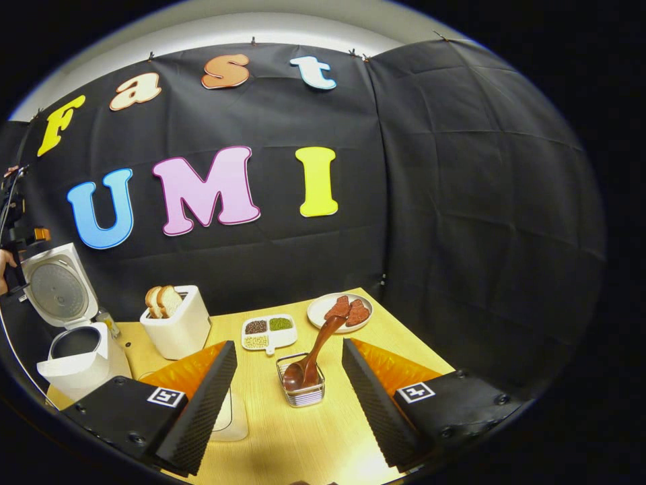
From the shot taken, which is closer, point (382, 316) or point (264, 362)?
point (264, 362)

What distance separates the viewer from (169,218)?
60.3cm

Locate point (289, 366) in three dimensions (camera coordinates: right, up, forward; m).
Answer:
(-0.052, -0.255, 0.331)

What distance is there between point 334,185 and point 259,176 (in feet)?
0.995

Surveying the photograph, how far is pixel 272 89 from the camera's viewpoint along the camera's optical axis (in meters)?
0.657

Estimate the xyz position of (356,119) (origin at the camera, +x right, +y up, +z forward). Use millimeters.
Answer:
(179, 634, 838)

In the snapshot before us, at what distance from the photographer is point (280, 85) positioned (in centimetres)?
66.5

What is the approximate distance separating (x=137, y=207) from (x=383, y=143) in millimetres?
1091

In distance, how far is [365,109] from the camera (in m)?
0.851

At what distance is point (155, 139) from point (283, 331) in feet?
2.809

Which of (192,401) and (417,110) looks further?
(417,110)

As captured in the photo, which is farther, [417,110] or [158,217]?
[417,110]

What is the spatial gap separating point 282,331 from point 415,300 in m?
0.679

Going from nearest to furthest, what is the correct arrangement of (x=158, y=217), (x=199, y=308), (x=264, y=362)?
(x=264, y=362)
(x=199, y=308)
(x=158, y=217)

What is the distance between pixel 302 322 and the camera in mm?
601

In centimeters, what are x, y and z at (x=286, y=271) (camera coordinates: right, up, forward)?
(-14.2, -13.0, 82.9)

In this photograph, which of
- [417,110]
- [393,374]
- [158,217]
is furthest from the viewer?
[417,110]

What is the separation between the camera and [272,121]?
2.260 ft

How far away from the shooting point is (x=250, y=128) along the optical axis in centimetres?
66.2

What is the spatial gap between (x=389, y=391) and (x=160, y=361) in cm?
62.7

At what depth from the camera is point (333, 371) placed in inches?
15.76

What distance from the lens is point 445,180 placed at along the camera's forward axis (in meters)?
0.761

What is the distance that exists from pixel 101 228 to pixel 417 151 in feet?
4.330
